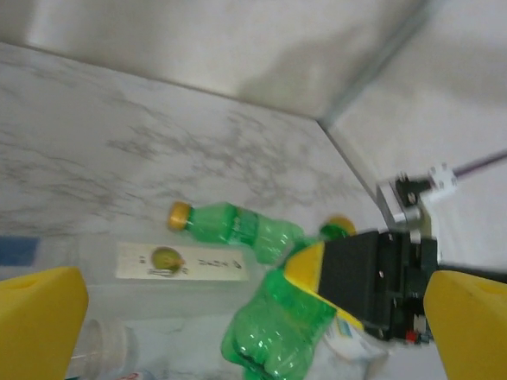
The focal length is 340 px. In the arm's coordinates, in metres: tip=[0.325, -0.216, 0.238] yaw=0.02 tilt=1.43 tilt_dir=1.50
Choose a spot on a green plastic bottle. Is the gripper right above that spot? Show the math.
Green plastic bottle: at (223, 222)
Spot straight below the gripper: below the image
Offset right in the image ≈ 0.067 m
Offset up in the image ≈ 0.201 m
Image right, in the arm's axes = (cos(yaw), sin(yaw)) = (cos(0.02), sin(0.02)) = (1.000, 0.020)
Image up, in the arm's axes = (-sin(yaw), cos(yaw)) = (-0.020, 1.000)
Move = offset right × image right + offset up × image up = 0.067 × (1.000, 0.020) + 0.201 × (-0.020, 1.000) = (0.063, 0.202) m
Target = tip + move = (0.325, -0.216) + (0.063, 0.202) = (0.388, -0.014) m
Length of the move = √(0.063² + 0.202²) = 0.212 m
Lined up (within 0.02 m)? 0.212 ≥ 0.02, so no
